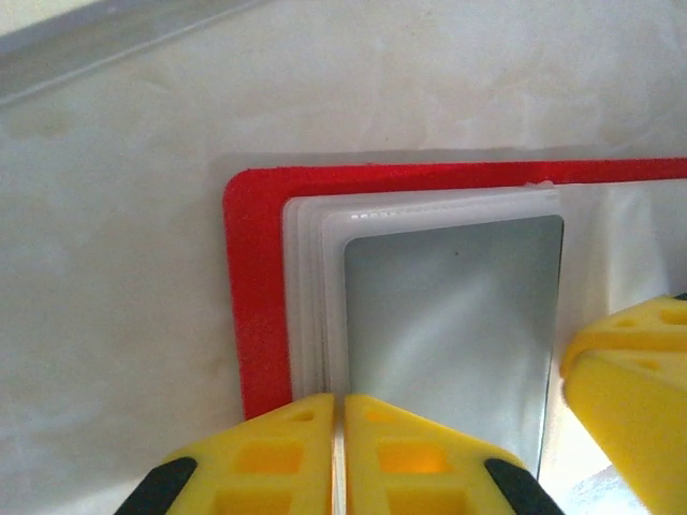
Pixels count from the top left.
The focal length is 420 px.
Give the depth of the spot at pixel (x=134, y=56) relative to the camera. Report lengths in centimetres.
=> 7.1 centimetres
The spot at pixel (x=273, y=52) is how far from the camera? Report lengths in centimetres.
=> 7.9 centimetres
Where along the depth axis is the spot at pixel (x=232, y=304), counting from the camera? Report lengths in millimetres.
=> 87 millimetres
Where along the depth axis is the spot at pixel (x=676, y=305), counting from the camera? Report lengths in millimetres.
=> 115 millimetres
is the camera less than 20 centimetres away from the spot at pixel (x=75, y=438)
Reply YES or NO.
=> YES
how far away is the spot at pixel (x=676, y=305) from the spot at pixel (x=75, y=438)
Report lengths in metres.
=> 0.150 metres
